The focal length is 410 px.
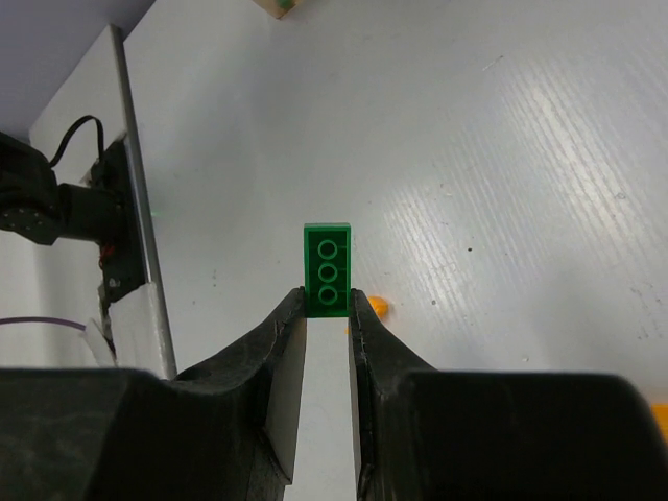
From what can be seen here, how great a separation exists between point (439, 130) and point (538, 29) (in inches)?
3.24

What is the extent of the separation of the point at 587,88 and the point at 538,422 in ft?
0.843

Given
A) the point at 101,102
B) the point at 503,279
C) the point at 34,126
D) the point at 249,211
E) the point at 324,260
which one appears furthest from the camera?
the point at 34,126

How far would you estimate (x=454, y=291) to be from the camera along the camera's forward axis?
0.261 m

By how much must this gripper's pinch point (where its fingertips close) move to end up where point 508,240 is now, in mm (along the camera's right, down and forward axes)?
(105, -23, 96)

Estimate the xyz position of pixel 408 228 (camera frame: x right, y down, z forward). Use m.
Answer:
(0.046, -0.014, 0.285)

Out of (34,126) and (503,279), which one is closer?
(503,279)

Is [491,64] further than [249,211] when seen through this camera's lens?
No

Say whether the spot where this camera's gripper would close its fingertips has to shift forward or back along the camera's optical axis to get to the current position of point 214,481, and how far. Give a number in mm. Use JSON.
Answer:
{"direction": "back", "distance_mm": 109}

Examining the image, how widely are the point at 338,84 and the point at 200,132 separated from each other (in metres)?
0.179

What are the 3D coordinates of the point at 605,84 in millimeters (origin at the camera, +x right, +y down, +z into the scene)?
(147, -91, 226)

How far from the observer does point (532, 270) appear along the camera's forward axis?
236mm

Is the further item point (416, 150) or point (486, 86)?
point (416, 150)

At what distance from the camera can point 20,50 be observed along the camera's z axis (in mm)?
583

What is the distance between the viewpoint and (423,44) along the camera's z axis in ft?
0.967

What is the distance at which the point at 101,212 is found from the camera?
1.523 ft

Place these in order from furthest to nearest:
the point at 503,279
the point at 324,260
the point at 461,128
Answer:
the point at 461,128 > the point at 503,279 > the point at 324,260

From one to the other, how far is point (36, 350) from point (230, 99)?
51.2 cm

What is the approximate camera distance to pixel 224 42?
0.430 meters

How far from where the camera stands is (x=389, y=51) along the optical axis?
1.018 feet

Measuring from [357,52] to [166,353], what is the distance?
0.342m

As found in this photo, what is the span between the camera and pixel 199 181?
0.426 meters

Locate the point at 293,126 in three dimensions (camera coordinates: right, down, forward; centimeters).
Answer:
(-4.3, -10.6, 35.8)

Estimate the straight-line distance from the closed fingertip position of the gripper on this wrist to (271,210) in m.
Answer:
0.226

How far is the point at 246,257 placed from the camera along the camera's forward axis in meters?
0.373

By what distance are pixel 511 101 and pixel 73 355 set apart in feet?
1.986

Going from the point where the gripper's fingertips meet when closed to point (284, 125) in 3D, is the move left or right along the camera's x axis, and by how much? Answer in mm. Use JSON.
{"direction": "left", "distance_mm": 46}
